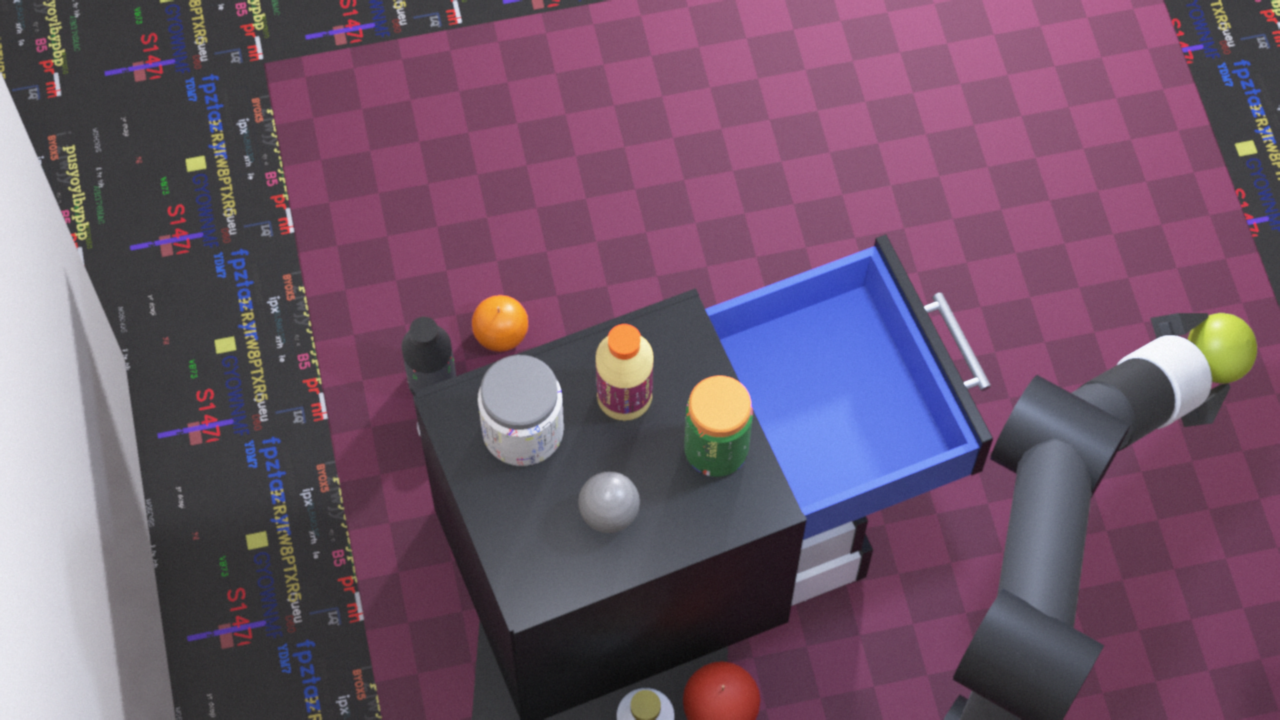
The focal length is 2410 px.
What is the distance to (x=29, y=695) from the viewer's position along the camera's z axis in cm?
215.2

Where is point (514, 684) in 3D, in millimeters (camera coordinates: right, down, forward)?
(-124, 321, 2382)

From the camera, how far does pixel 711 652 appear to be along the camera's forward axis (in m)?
2.504

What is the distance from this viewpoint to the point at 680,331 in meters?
2.348

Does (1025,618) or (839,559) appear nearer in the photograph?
(1025,618)

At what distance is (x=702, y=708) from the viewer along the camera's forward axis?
241.3cm

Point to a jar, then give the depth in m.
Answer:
(521, 410), 2.207 m

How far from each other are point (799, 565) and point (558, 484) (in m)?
0.288

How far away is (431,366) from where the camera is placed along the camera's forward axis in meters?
2.549

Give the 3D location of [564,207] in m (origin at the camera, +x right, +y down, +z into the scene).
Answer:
(-0.086, -0.173, 2.736)

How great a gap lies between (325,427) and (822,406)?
114.2 cm

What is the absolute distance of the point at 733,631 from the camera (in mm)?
2472

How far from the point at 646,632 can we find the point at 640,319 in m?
0.307

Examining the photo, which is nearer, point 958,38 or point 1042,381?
point 1042,381

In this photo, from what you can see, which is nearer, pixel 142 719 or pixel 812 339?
pixel 812 339

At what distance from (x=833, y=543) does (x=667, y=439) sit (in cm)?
22.2

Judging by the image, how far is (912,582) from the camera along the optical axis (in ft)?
8.337

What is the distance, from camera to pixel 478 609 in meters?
2.482
